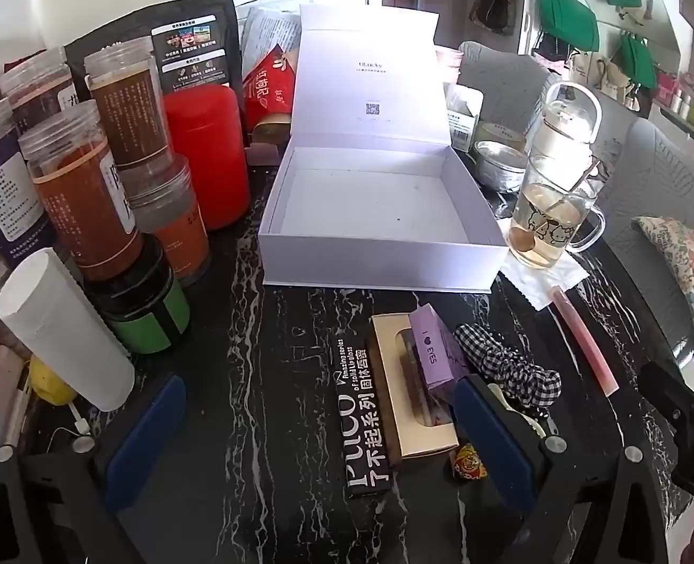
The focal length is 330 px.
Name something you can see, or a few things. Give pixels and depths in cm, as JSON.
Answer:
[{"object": "pink tube", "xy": [583, 340], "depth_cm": 25.9}, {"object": "purple box", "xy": [435, 353], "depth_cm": 17.2}, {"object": "checked scrunchie", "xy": [509, 372], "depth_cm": 20.1}, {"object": "beige windowed box", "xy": [410, 395], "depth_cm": 18.6}]

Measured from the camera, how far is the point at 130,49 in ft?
0.50

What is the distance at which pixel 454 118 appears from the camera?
0.51 meters

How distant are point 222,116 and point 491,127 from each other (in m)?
0.51

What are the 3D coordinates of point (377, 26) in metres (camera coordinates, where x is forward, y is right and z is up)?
(0.417, 0.063, 0.422)

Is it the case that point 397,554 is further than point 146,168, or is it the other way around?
point 146,168

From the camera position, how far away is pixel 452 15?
221.4cm

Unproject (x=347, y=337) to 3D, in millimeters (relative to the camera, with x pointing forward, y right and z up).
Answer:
(266, 1, -46)

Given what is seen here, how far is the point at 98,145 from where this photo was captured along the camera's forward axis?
0.14m

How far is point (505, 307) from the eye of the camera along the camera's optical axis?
29.7 cm

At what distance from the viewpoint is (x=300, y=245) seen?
0.871ft

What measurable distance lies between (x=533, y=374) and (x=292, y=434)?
170 mm

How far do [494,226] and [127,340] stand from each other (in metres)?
0.35

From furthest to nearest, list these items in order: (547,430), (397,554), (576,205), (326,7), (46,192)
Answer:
1. (326,7)
2. (576,205)
3. (547,430)
4. (397,554)
5. (46,192)

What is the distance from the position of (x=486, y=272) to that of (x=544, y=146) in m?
0.28

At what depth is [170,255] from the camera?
0.26 meters

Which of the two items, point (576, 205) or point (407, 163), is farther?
point (407, 163)

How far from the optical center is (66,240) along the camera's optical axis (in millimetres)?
156
